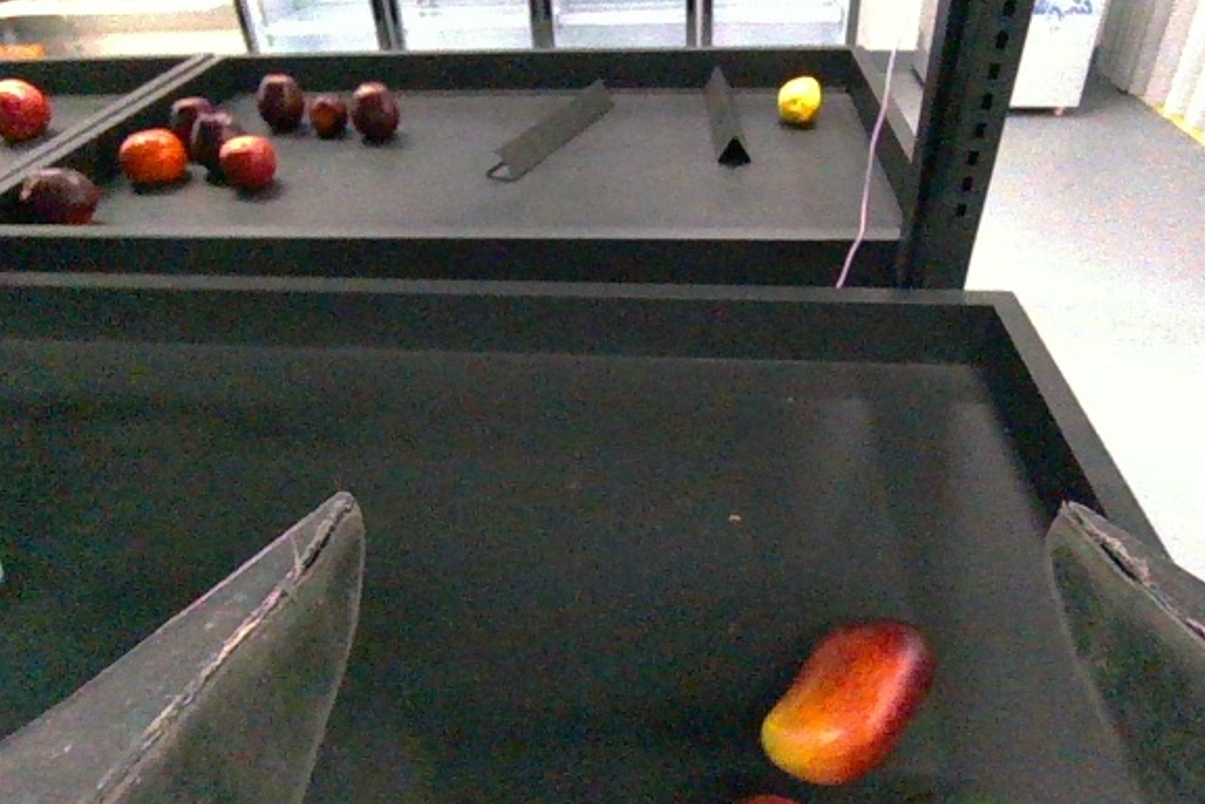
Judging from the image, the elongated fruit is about 11.0 centimeters long.
